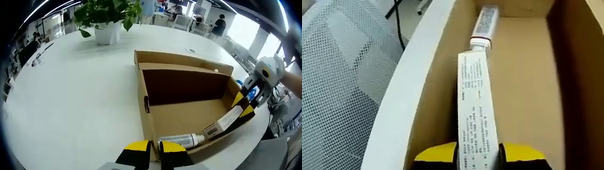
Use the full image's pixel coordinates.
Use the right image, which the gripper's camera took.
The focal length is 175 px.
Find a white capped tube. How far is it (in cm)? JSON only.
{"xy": [485, 20], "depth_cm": 24.8}
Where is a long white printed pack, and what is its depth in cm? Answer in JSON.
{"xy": [477, 112], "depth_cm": 12.6}
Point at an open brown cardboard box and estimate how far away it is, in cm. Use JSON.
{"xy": [603, 78], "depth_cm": 13.0}
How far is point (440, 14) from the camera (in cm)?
32.9
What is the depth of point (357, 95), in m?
0.220
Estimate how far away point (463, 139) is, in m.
0.111
